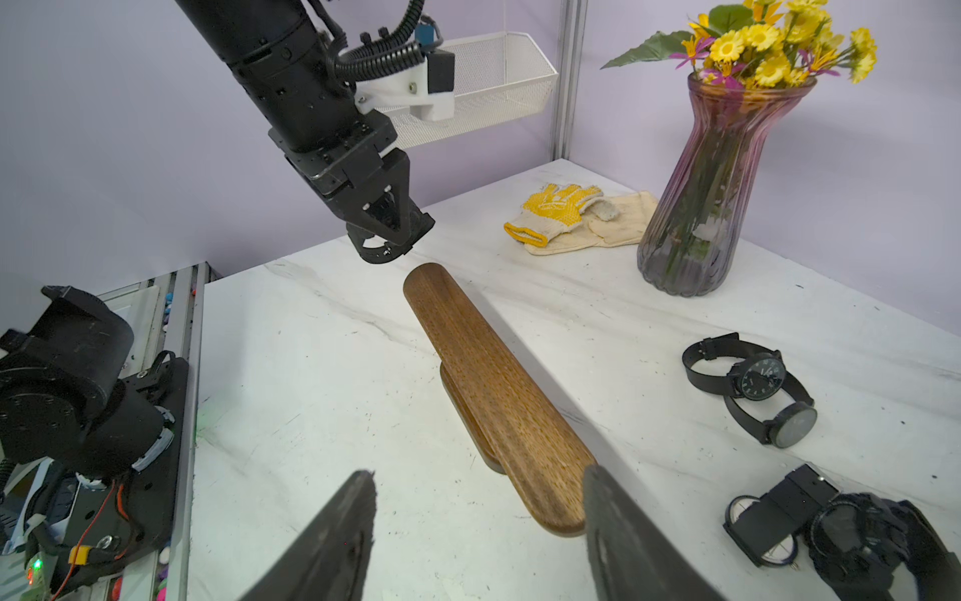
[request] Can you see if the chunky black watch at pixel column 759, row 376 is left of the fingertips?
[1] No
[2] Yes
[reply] 1
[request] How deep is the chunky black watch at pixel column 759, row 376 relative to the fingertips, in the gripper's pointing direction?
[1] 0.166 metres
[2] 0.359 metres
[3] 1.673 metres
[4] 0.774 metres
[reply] 1
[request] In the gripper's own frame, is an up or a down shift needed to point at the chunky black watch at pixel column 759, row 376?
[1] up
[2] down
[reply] 2
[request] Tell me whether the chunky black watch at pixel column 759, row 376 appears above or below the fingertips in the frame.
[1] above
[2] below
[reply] 1
